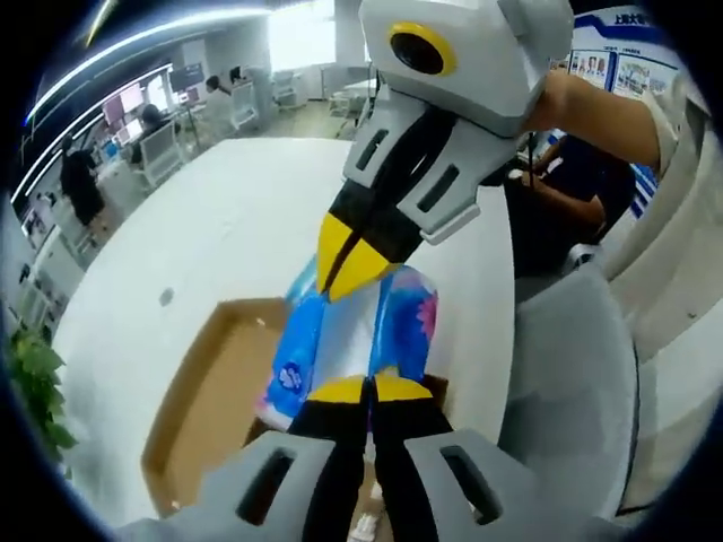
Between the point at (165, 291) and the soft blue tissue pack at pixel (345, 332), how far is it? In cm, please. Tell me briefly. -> About 45 centimeters.
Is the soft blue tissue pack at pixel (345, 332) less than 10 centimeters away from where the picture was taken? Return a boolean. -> False
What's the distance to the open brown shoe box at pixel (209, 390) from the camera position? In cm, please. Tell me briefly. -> About 23 centimeters from the camera.
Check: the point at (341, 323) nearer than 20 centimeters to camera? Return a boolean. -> True
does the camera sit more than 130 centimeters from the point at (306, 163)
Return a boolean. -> False
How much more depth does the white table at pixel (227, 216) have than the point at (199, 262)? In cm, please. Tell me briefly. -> Just about 9 centimeters.
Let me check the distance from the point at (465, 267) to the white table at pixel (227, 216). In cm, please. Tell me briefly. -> Roughly 52 centimeters.
